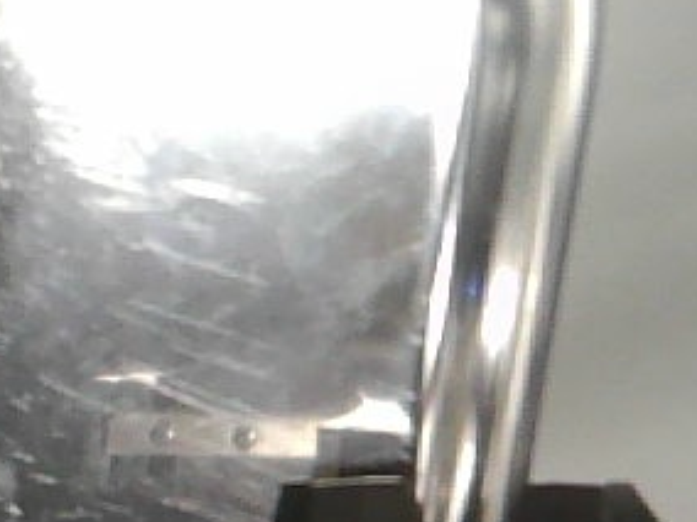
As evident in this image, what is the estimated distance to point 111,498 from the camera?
0.505 feet

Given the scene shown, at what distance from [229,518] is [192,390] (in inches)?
0.66

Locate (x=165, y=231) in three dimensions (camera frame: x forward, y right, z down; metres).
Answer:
(0.153, -0.023, -0.004)

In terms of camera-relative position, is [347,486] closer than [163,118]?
Yes

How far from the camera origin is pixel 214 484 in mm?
154

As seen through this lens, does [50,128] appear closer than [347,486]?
No

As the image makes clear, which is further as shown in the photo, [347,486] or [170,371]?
[170,371]

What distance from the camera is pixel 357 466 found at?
0.484ft

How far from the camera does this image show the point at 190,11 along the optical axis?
15.5 cm

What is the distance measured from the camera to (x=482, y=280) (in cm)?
14.8

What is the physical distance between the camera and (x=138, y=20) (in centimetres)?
15.5

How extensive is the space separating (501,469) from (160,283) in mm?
54

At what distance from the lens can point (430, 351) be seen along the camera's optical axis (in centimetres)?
14.7

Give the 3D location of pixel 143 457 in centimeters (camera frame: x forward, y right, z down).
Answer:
(15.4, -2.6, 2.5)

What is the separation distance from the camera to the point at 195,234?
0.153 meters

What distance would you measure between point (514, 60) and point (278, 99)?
3.1cm

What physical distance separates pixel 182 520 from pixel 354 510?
0.054 meters

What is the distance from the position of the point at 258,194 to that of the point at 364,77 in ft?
0.066

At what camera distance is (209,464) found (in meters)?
0.154

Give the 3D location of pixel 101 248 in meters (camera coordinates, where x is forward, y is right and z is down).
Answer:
(0.153, -0.031, -0.002)

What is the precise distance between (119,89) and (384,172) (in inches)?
1.37
